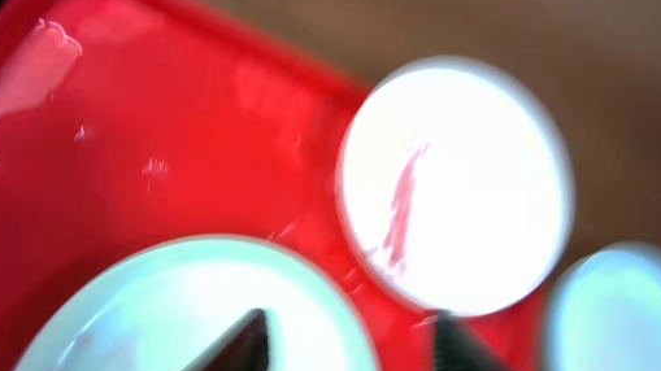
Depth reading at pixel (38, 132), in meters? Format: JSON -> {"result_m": 0.255}
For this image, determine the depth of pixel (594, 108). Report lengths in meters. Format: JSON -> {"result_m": 0.416}
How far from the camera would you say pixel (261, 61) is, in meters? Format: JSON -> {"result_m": 0.313}
